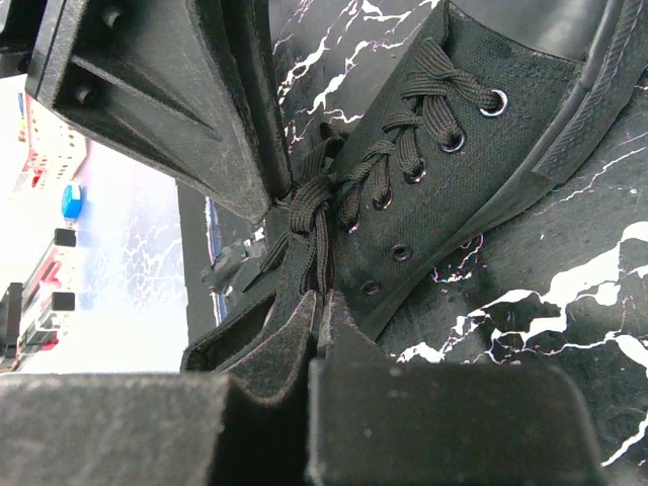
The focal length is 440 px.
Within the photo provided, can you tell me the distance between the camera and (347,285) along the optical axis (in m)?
0.172

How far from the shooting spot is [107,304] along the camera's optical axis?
0.561 m

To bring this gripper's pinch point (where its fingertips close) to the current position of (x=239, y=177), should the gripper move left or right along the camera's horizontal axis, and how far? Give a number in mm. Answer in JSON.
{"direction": "left", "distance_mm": 31}

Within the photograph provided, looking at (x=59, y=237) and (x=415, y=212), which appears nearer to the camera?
(x=415, y=212)

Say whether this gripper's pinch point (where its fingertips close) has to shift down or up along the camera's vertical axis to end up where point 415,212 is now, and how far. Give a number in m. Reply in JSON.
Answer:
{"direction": "up", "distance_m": 0.030}

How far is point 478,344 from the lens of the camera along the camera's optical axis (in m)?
0.179

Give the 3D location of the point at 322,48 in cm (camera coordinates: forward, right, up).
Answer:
(28.4, -0.1, 12.6)

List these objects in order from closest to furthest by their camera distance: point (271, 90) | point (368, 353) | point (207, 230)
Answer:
point (368, 353) → point (271, 90) → point (207, 230)

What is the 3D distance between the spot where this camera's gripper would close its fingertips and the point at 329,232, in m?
0.033

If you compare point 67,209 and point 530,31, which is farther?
point 67,209

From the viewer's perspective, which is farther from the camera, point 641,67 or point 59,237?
point 59,237

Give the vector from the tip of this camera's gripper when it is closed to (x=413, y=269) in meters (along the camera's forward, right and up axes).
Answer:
(0.024, 0.036, 0.008)

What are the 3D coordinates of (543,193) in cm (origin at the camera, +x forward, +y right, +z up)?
(15.9, 8.2, 1.8)

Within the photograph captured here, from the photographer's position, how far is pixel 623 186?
0.145m

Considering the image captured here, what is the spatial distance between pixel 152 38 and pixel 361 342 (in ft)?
0.385

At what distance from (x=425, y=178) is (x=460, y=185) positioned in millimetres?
12

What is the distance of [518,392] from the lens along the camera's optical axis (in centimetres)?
3.1

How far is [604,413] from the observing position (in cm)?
14.1

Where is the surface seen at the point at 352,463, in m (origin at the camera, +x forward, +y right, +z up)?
(0.029, 0.002, -0.015)

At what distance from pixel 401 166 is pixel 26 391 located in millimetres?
137

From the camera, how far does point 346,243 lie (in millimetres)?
169

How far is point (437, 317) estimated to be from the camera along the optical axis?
0.640 ft

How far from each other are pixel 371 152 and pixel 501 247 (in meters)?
0.066

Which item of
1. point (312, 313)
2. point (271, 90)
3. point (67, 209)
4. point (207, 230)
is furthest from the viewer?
point (67, 209)

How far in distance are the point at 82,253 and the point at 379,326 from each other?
0.614 meters

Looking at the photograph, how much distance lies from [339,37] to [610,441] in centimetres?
24.9

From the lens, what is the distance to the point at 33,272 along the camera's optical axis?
806 mm
